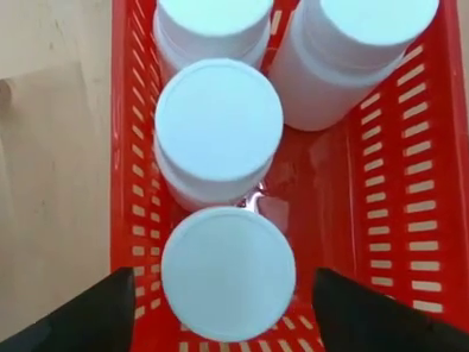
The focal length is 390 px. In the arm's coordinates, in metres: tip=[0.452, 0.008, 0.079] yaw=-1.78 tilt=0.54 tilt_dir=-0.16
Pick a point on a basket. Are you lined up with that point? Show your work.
Basket: at (455, 202)
Going straight down, the gripper lands at: (226, 285)
Gap right in the picture ≈ 0.075 m
Gap up in the picture ≈ 0.026 m
Picture right, in the arm's axes = (cos(yaw), sin(yaw)) = (cos(-1.78), sin(-1.78)) = (-0.208, -0.978)
Picture up, in the arm's axes = (-sin(yaw), cos(yaw)) = (0.978, -0.208)
Move = gap right × picture right + gap up × picture up = 0.075 × (-0.208, -0.978) + 0.026 × (0.978, -0.208) = (0.010, -0.079) m
Target = tip + move = (0.452, 0.008) + (0.010, -0.079) = (0.462, -0.071) m
Distance to move = √(0.010² + (-0.079)²) = 0.080 m
Lined up (within 0.02 m)? 0.080 ≥ 0.02, so no
